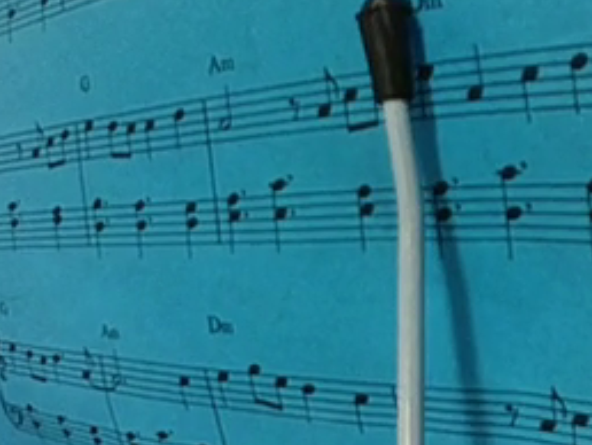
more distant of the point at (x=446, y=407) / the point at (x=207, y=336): the point at (x=207, y=336)
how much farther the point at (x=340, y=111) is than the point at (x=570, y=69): 2.1 cm
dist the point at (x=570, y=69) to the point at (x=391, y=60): 2.3 cm
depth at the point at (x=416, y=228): 9.9 cm
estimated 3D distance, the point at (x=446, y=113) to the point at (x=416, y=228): 1.5 cm
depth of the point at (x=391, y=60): 9.7 cm
